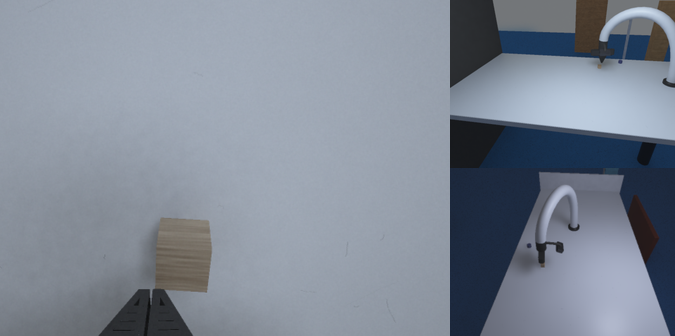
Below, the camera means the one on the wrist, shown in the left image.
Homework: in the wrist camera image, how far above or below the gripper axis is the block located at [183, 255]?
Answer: 0.8 cm up
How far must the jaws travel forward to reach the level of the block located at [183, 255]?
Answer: ~1.7 cm
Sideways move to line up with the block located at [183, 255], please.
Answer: 1.3 cm right
